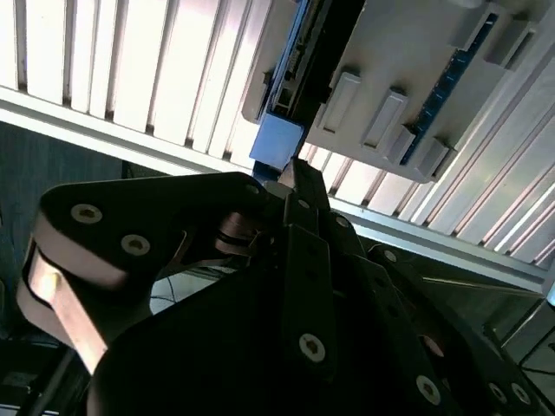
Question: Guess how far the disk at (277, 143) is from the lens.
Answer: Approx. 176 millimeters.

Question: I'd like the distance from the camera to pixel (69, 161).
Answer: Approx. 1288 millimeters.

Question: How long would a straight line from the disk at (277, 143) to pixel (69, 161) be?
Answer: Approx. 1366 millimeters.

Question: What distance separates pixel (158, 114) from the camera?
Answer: Approx. 330 millimeters.

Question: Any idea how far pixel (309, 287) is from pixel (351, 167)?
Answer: Approx. 291 millimeters.

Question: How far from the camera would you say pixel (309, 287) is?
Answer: Approx. 80 millimeters.

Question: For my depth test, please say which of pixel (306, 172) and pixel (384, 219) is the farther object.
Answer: Pixel (384, 219).

